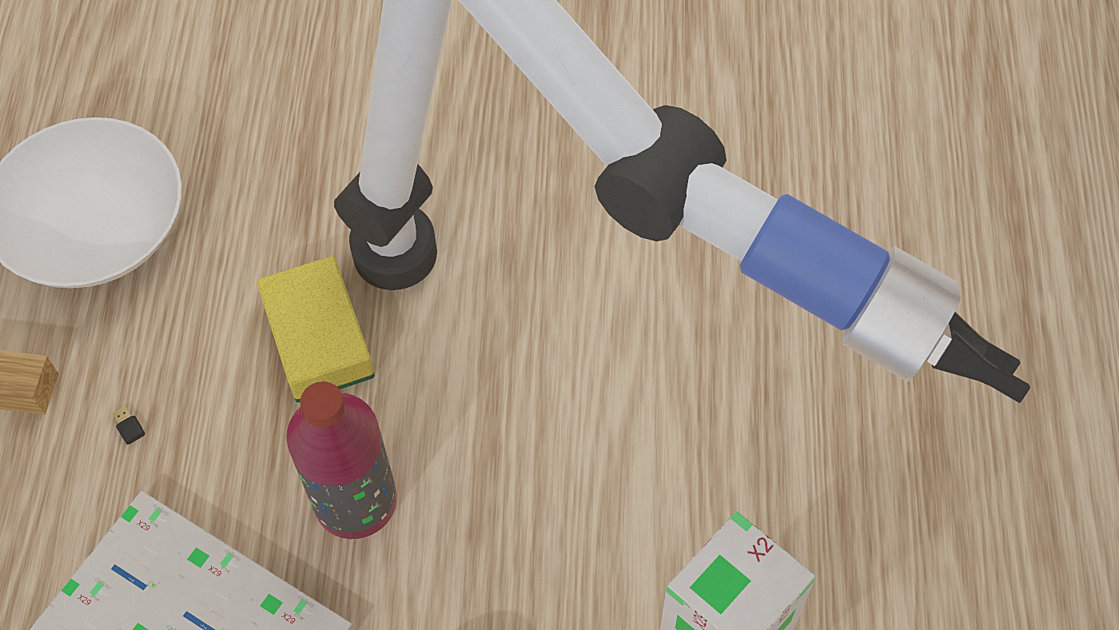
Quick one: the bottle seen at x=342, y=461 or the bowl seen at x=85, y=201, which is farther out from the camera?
the bowl
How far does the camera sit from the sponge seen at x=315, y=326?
1.28 m
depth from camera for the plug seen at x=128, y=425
1.27 m
